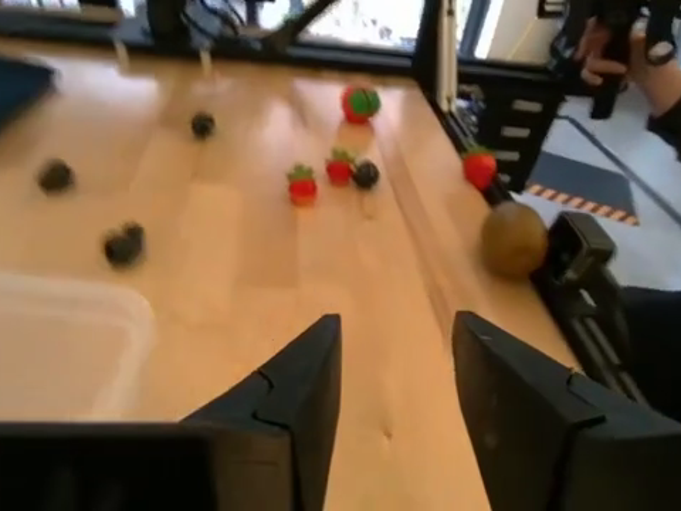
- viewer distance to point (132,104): 52.8 centimetres
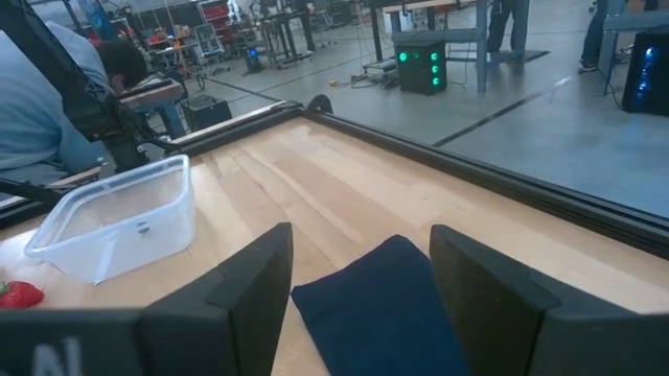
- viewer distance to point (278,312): 8.5 centimetres
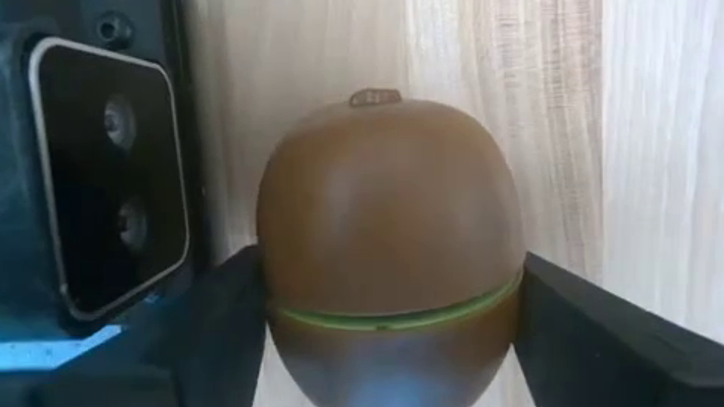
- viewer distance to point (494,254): 8.3 centimetres
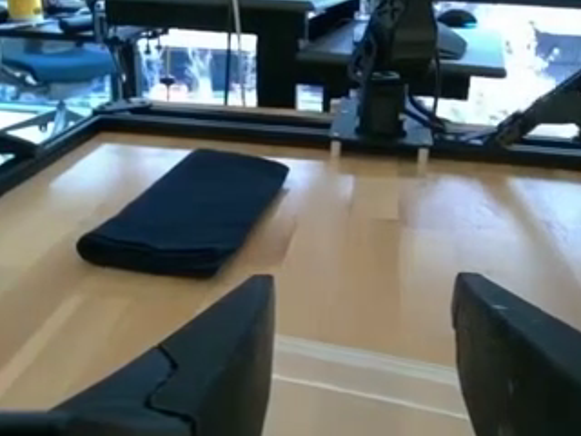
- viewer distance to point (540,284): 46.6 centimetres
